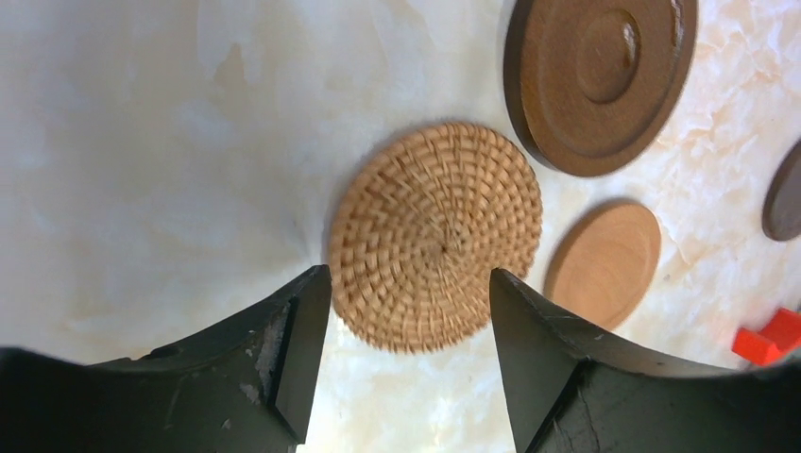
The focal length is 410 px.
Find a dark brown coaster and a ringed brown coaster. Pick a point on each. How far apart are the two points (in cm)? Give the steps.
Dark brown coaster: at (782, 200), depth ≈ 30.9 cm
Ringed brown coaster: at (437, 222), depth ≈ 17.3 cm
Difference across the image ≈ 27.5 cm
Depth difference = 30.9 − 17.3 = 13.6 cm
Total distance = √(difference across the image² + depth difference²) = √(27.5² + 13.6²) = 30.7 cm
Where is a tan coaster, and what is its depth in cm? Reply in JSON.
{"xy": [602, 269], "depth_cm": 23.6}
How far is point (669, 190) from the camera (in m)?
0.25
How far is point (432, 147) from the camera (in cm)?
16.1
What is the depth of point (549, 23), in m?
0.16
